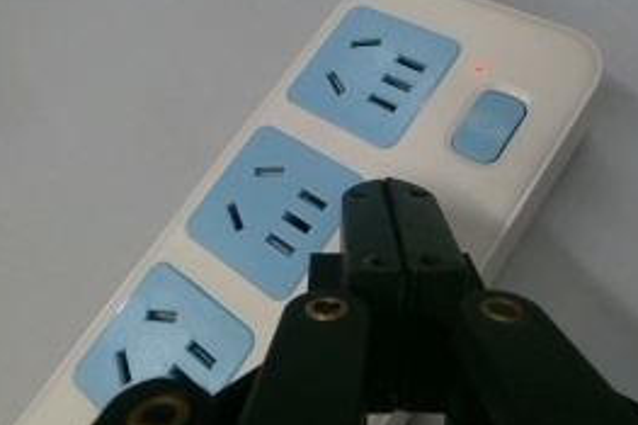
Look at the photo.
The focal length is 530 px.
How wide is the blue switch, so I know how far to open the claw? A rough figure will do. Answer in a sentence.

A grasp on the blue switch requires a jaw opening of about 11 mm.

The length of the blue switch is what? A rough figure will do. Answer in a sentence.

Based on the photo, the length of the blue switch is estimated at 18 mm.

From where this photo was taken, how far away is the tiny red light? A rough figure will do. Answer in a sentence.

The image puts the tiny red light at a depth of 125 mm.

How far off is the blue switch from whoever took this picture? A rough figure will do. Answer in a sentence.

The camera sees the blue switch at a depth of 119 mm.

